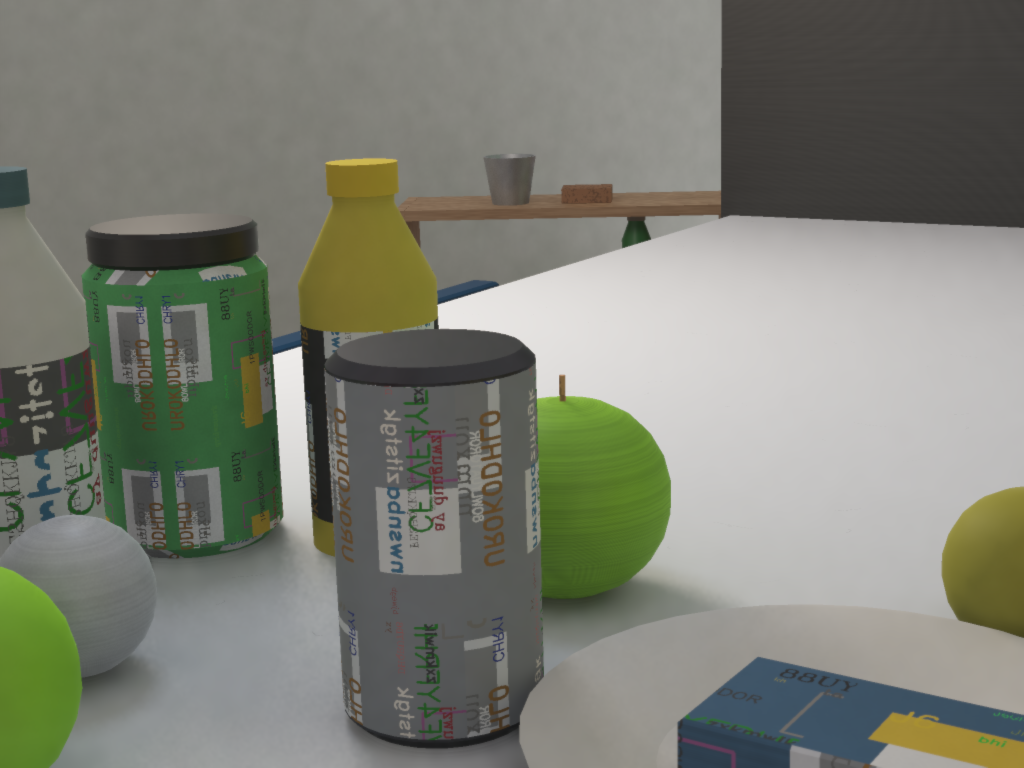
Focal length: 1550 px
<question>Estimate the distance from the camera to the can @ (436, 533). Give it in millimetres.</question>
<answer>Looks like 463 mm.</answer>
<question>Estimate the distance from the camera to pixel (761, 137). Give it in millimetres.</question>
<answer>Looks like 1688 mm.</answer>
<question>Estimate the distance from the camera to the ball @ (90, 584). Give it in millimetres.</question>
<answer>Looks like 518 mm.</answer>
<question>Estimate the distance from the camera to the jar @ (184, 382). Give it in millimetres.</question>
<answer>Looks like 640 mm.</answer>
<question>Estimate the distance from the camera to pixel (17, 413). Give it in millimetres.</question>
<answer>Looks like 570 mm.</answer>
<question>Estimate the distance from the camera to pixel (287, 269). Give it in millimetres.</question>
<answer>Looks like 4495 mm.</answer>
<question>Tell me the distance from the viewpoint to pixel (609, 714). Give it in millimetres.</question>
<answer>I'd estimate 479 mm.</answer>
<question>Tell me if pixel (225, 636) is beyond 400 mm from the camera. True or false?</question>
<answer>true</answer>
